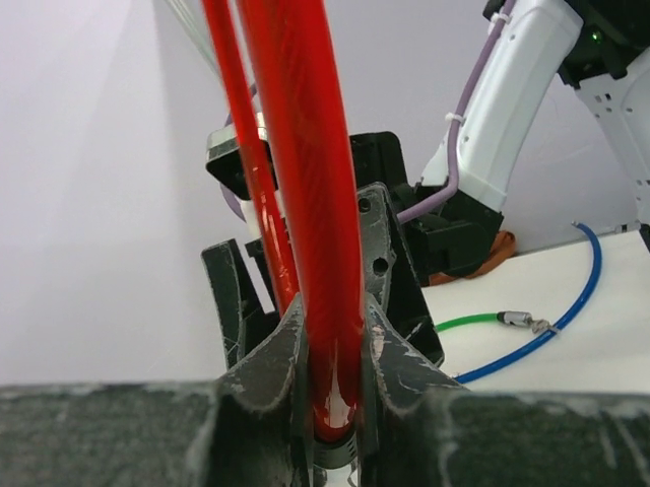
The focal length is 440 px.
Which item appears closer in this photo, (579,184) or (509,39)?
(509,39)

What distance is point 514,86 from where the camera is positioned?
1.142ft

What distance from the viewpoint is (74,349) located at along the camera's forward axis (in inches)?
28.44

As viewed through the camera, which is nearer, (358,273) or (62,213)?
(358,273)

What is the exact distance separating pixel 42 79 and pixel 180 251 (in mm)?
381

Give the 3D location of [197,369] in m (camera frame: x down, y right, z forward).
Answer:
(0.244, -0.245, 0.854)

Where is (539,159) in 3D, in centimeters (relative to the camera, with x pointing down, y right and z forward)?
(-15.9, 40.8, 81.5)

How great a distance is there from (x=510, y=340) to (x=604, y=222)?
1.129 feet

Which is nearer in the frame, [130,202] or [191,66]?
[130,202]

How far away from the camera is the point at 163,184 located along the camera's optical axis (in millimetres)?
896

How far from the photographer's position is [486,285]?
0.834m

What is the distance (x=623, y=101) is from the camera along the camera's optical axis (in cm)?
39.2

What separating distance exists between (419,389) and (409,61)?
86.3cm

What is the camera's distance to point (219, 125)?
1.026 m

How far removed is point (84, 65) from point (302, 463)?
961 mm

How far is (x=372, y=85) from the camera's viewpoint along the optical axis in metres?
0.901

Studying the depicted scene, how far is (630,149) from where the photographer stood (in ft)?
1.372

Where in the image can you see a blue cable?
(558, 325)
